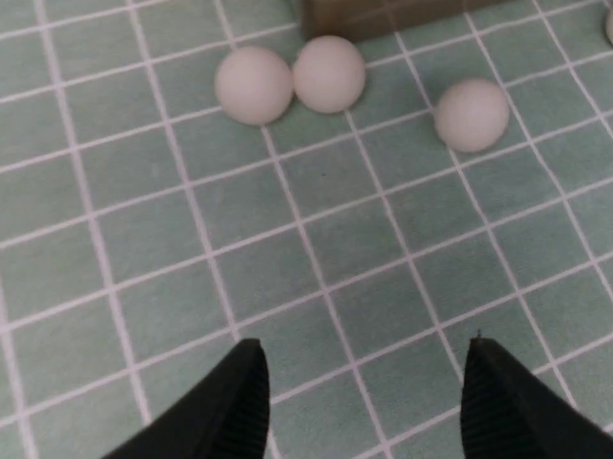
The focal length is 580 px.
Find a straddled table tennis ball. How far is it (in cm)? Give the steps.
Pixel: (252, 80)
Opposite edges: (253, 46), (253, 124)
Apparent size = 124 - 46 = 78 px
Actual size ~ 3.9 cm
Depth = focal length * actual size / apparent size = 580 * 3.9 / 78 = 29.0 cm
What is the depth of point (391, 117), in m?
0.331
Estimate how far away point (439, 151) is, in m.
0.327
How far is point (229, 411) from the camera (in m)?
0.089
